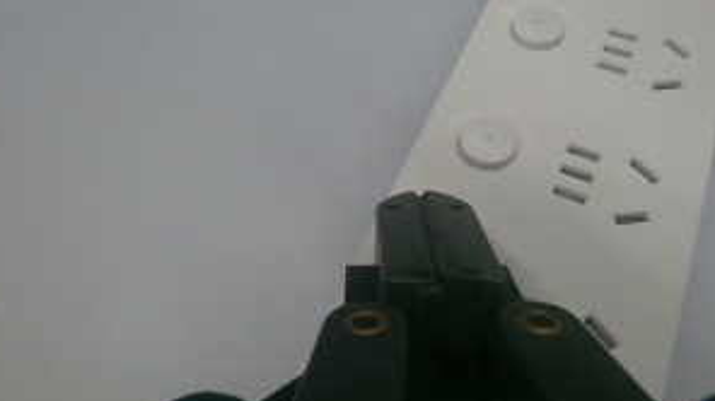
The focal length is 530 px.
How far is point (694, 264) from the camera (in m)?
0.142
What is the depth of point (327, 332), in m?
0.070
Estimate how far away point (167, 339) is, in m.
0.141
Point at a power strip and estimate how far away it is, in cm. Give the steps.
Pixel: (571, 134)
Endpoints: (438, 104), (710, 159)
Size in pixels = sqrt((710 - 438)^2 + (159 - 104)^2) = 278 px
Actual size ≈ 6.4 cm
Depth = focal length * actual size / size in pixels = 530 * 6.4 / 278 = 12.2 cm
